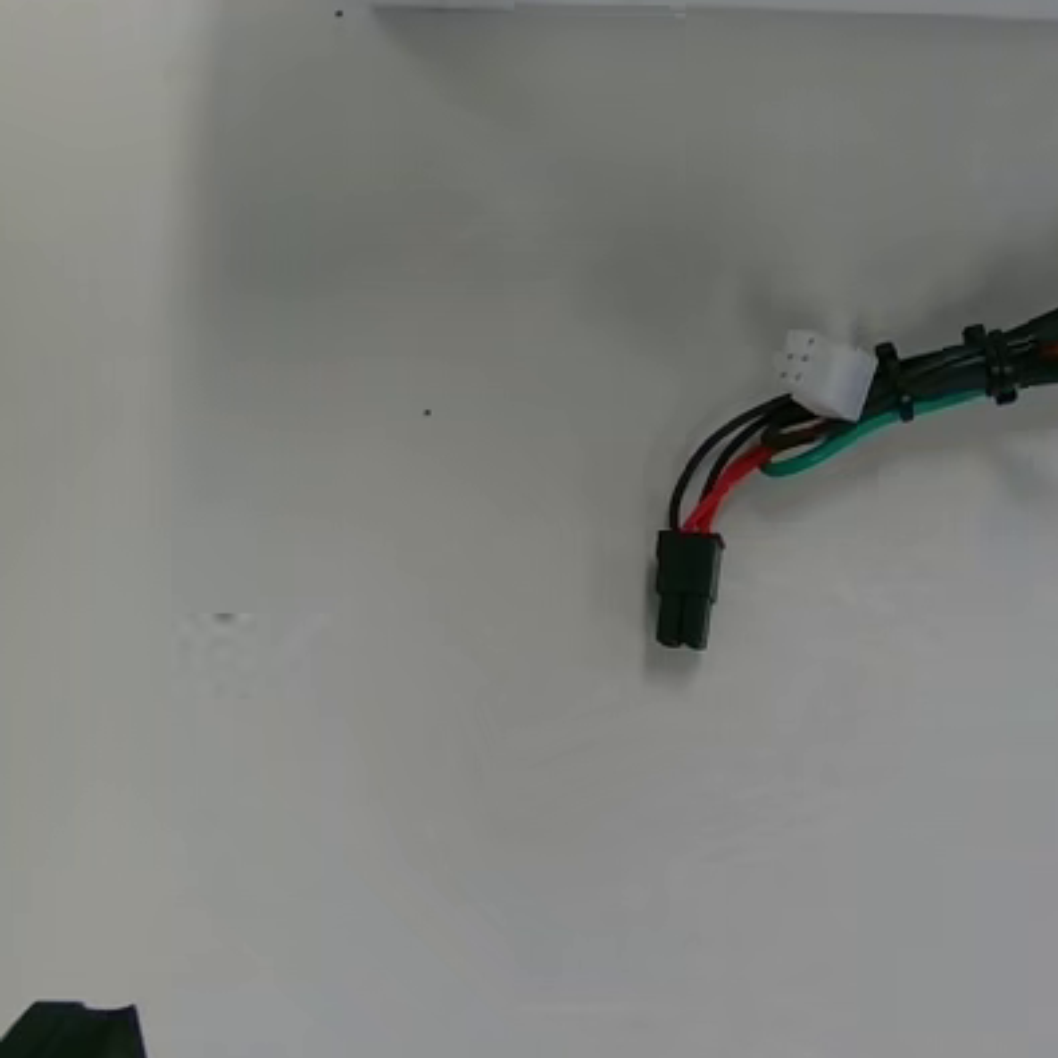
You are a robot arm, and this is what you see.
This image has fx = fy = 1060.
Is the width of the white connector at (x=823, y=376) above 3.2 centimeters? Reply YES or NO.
NO
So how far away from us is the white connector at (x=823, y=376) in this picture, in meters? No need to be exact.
approx. 0.22 meters
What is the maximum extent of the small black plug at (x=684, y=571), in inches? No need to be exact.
approx. 1 inch
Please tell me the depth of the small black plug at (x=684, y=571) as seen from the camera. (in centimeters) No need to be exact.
approx. 24 centimeters
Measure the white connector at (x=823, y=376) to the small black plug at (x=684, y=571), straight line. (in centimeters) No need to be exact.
approx. 5 centimeters
